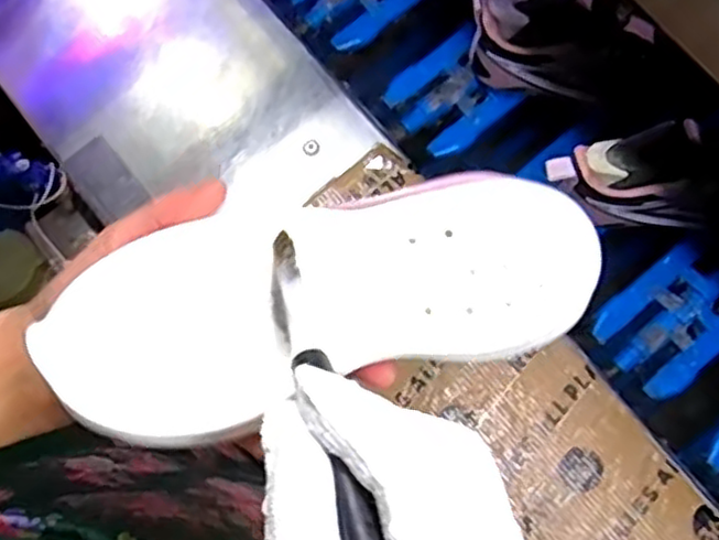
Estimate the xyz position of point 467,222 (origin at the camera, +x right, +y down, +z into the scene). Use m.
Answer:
(0.047, -0.021, 0.330)

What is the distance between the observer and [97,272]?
299 millimetres

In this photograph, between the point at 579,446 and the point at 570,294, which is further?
the point at 579,446

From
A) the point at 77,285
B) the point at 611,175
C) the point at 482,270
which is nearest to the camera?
the point at 77,285

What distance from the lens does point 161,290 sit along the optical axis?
306 mm

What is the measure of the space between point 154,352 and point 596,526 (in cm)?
42.4

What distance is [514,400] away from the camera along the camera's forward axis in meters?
0.604

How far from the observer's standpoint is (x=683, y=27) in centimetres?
67.0

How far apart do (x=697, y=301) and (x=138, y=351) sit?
0.503 meters

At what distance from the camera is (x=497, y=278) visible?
326 millimetres

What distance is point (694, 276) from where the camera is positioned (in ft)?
2.109

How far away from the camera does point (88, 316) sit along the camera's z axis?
0.292 metres

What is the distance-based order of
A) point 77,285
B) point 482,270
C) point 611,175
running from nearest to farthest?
1. point 77,285
2. point 482,270
3. point 611,175

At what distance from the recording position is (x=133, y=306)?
0.986 feet

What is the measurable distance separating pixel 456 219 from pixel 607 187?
300mm

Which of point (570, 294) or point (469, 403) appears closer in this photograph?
point (570, 294)

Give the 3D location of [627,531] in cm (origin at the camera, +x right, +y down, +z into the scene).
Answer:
(20.6, 20.1, 58.4)

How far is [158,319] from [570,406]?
397 mm

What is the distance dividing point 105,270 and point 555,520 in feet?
1.407

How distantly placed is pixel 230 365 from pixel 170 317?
1.23 inches

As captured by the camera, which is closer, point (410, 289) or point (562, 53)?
point (410, 289)

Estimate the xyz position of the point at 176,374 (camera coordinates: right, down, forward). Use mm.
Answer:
(-72, 41, 296)

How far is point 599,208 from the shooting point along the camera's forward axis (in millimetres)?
608
